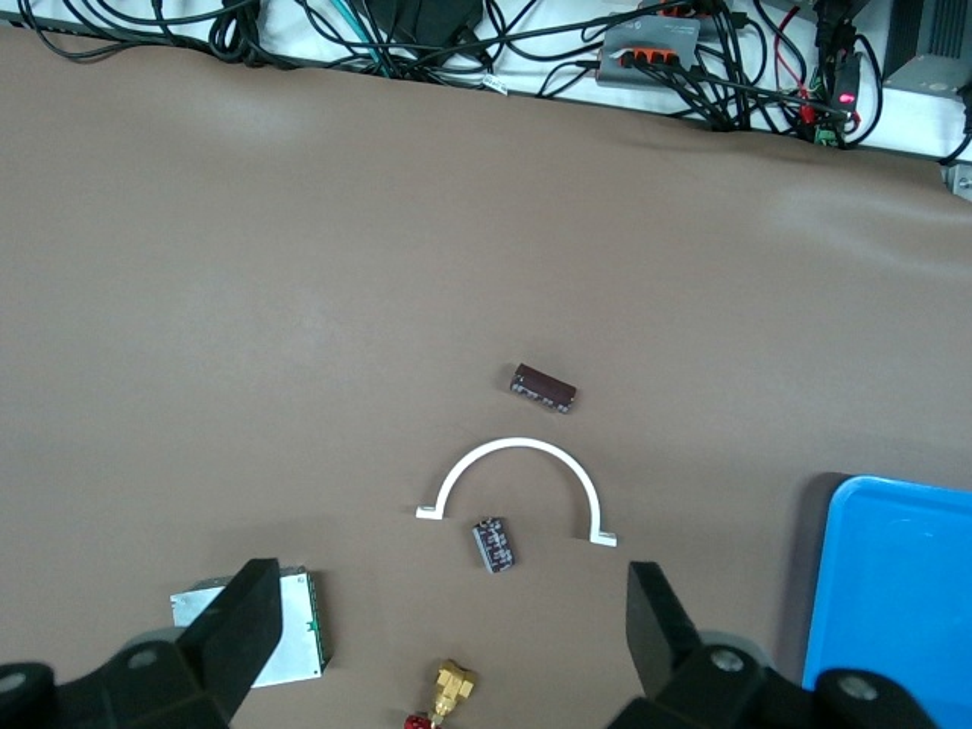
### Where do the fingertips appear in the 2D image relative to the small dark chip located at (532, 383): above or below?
below

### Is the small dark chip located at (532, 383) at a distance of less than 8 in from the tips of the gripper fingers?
no

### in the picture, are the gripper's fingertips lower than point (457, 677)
no

